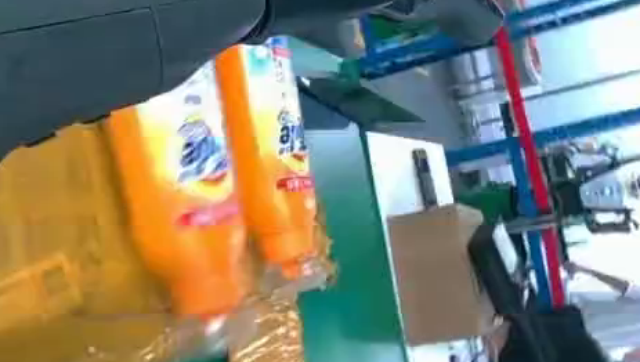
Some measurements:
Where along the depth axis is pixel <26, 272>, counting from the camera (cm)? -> About 33.7 cm.
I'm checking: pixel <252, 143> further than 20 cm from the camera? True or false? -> True.
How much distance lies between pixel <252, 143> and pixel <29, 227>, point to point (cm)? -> About 19.0 cm.
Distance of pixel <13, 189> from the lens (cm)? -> About 33.9 cm.
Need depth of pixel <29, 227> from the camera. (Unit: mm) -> About 343 mm.
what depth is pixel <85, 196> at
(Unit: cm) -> About 38.5 cm.
